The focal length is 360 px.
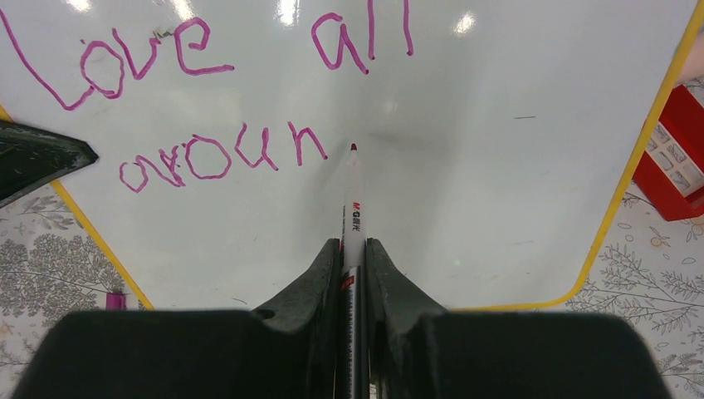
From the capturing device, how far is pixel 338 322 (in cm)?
10.6

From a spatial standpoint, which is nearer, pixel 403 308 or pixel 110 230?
pixel 403 308

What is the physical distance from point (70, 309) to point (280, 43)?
349 mm

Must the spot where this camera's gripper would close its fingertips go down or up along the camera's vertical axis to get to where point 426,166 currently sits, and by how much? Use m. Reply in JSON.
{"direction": "up", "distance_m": 0.039}

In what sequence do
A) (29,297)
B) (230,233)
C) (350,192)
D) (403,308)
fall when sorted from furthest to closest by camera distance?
(29,297), (230,233), (350,192), (403,308)

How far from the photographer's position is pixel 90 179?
0.213 meters

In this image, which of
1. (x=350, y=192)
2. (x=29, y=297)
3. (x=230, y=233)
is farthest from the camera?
(x=29, y=297)

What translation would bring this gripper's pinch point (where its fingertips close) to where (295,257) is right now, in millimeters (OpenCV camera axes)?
(-41, 19, 104)

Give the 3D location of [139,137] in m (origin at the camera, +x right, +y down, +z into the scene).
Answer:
(-0.118, -0.036, 0.194)

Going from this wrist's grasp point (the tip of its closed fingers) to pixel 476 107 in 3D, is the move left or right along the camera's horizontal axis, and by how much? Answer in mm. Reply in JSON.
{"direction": "right", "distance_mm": 62}

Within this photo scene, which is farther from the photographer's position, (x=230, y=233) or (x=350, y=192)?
(x=230, y=233)

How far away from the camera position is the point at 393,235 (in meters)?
0.238

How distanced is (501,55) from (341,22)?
75 millimetres

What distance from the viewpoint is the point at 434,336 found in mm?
34

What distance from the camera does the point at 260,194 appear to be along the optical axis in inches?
8.56

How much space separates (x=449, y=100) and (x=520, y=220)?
0.330ft

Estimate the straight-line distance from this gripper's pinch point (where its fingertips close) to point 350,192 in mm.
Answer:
25

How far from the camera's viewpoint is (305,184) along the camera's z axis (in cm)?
21.1

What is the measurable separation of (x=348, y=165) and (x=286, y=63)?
2.20 inches

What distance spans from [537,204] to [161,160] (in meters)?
0.226

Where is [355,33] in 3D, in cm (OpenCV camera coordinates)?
(0.0, -7.5, 15.9)

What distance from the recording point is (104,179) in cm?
21.2

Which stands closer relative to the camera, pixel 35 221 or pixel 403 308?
pixel 403 308

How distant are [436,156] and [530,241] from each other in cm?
10.0

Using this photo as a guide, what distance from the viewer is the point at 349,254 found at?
0.127m

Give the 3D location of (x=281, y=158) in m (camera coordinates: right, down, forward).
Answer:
(-0.041, -0.025, 0.200)

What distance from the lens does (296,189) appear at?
8.45 inches
